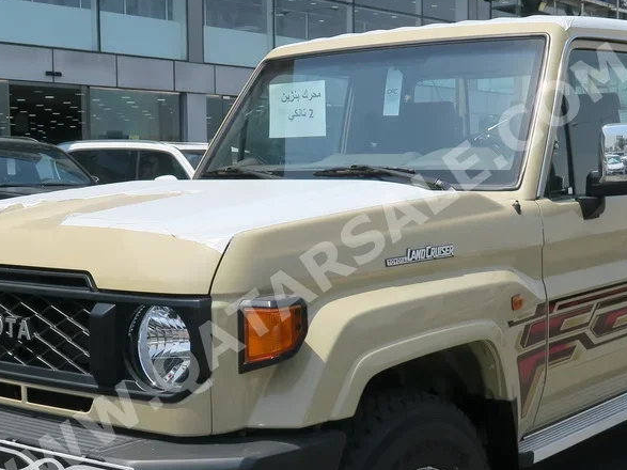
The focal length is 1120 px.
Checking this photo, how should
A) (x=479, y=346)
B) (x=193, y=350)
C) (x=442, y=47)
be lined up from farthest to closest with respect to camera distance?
(x=442, y=47)
(x=479, y=346)
(x=193, y=350)

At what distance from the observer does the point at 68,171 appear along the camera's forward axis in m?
11.8

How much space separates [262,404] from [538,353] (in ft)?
4.31

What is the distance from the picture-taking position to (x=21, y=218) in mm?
3497

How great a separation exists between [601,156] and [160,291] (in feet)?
6.10

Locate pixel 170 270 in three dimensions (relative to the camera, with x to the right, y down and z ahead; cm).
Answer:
(-38, 10, 295)

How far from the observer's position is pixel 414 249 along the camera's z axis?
341cm

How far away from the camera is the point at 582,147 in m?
4.30

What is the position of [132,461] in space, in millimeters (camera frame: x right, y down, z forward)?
(-458, 576, 2806)

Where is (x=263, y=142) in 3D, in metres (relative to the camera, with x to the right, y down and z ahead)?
(-0.21, -0.38, 4.67)

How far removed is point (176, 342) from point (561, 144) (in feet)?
6.13

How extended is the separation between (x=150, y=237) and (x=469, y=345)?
114 cm

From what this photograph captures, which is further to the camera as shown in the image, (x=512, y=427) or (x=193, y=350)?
(x=512, y=427)

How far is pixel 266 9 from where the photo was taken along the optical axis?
21.1 metres

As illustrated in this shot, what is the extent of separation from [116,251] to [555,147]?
1.80 meters

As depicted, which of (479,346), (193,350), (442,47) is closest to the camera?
(193,350)

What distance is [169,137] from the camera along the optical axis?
1954 centimetres

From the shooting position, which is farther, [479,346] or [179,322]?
[479,346]

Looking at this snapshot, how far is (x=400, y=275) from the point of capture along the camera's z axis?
3.35m

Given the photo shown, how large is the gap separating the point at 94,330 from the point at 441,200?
3.96ft

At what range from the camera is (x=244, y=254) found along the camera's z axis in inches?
117

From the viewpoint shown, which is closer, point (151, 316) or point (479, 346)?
point (151, 316)

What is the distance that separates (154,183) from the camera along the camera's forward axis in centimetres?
447
